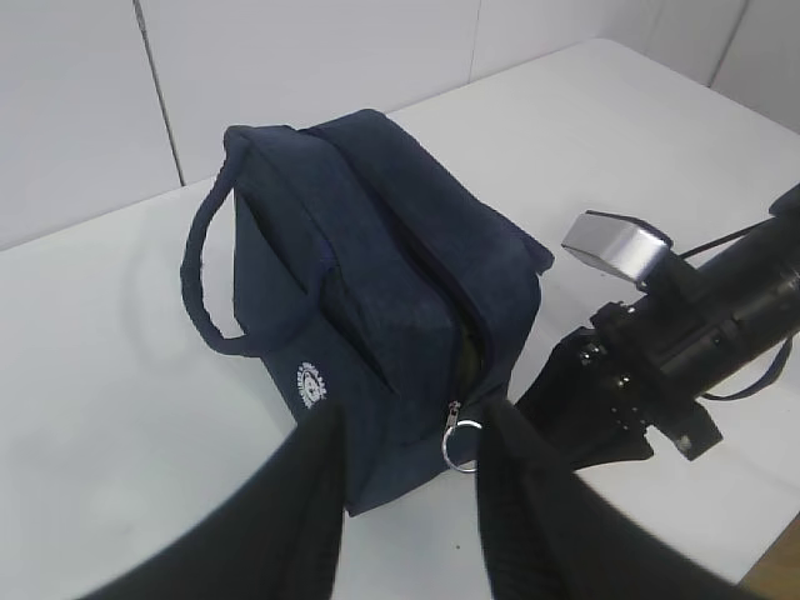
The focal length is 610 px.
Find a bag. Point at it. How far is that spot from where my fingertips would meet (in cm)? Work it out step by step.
Where the fingertips would meet: pixel (414, 461), depth ≈ 12.0 cm
Bag: pixel (388, 296), depth ≈ 30.1 cm
Forward = object depth - fingertip depth = 30.1 - 12.0 = 18.1 cm
Right of the fingertips ≈ -0.9 cm
Down from the fingertips ≈ -2.7 cm
Total distance = sqrt(forward^2 + right^2 + down^2) = sqrt(18.1^2 + (-0.9)^2 + (-2.7)^2) = 18.3 cm
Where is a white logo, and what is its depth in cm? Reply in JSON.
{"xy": [313, 390], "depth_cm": 36.0}
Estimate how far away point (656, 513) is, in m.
0.428
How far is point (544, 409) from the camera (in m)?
0.357
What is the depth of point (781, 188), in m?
0.692
